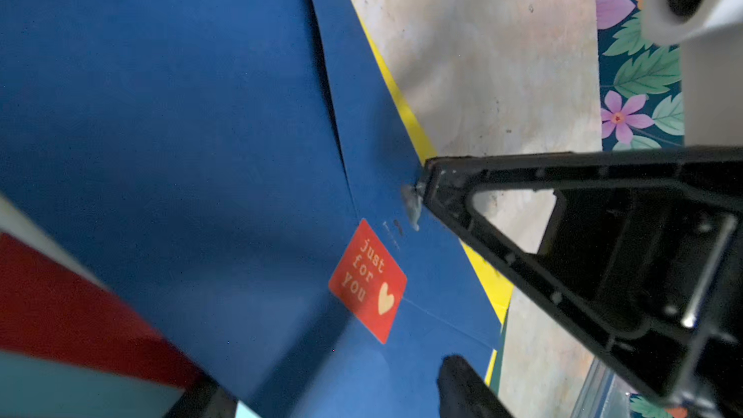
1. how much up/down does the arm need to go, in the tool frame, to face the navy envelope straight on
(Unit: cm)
6.9 cm up in the wrist view.
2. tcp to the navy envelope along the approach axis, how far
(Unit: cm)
Roughly 1.8 cm.
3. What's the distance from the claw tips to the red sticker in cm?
Approximately 3.7 cm.
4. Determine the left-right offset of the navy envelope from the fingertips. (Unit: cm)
Approximately 4.4 cm to the left.
